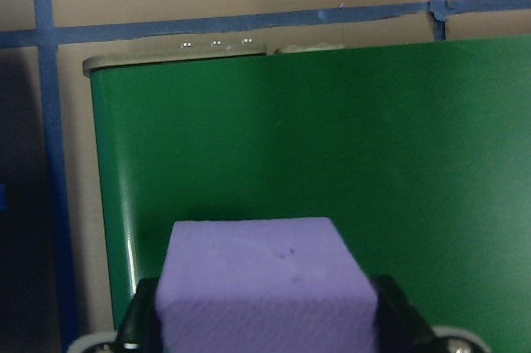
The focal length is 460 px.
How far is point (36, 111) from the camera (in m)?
0.262
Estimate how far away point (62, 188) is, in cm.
26.0
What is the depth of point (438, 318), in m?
0.206
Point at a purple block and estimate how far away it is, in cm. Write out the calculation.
Location: (260, 295)
Edge pixels: (157, 294), (374, 294)
Size in pixels = 374 − 157 = 217 px
Real size ≈ 6.2 cm
Depth = focal length × real size / size in pixels = 460 × 6.2 / 217 = 13.1 cm
